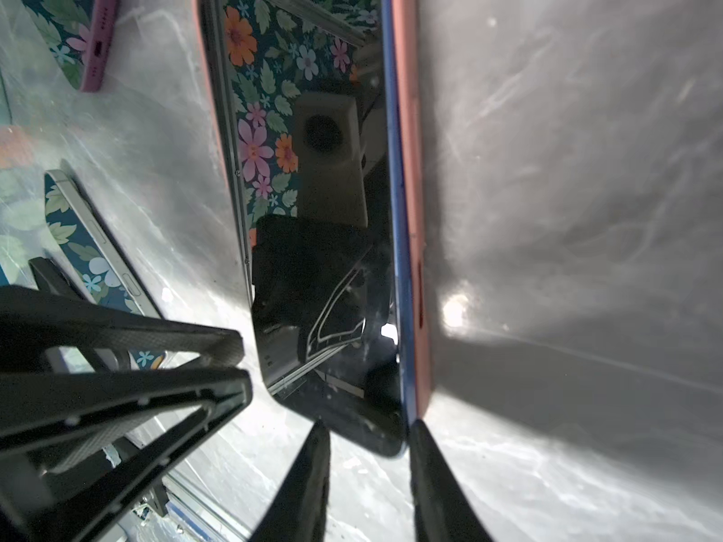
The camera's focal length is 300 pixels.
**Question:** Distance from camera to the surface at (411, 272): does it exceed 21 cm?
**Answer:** no

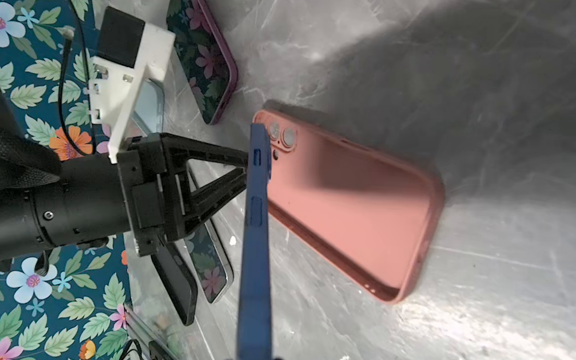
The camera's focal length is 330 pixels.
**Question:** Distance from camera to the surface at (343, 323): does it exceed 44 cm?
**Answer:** no

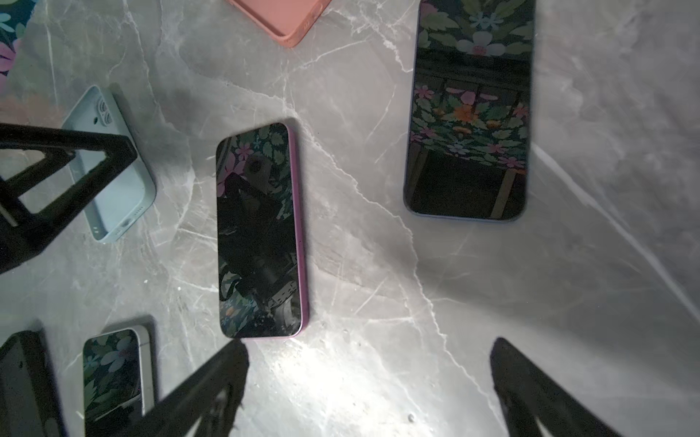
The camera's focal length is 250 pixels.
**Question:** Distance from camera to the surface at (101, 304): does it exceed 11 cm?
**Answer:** yes

